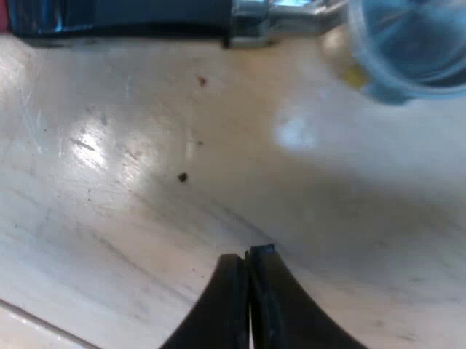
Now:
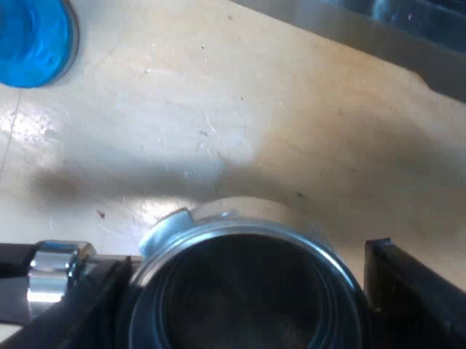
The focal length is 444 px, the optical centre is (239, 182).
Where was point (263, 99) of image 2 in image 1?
out of view
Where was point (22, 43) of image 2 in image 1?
out of view
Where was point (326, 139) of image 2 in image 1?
out of view
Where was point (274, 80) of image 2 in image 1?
out of view
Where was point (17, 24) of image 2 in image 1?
out of view
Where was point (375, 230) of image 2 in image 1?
out of view
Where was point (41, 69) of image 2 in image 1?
out of view
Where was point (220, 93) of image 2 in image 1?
out of view
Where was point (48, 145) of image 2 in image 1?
out of view
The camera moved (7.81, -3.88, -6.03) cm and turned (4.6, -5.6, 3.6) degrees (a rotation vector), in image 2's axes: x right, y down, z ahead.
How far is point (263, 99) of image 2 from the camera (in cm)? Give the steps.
Same point in image 1: out of view, so can't triangulate
Estimated depth ≈ 20.6 cm
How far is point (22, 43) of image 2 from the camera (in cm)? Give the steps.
Same point in image 1: out of view, so can't triangulate
Estimated depth ≈ 19.2 cm
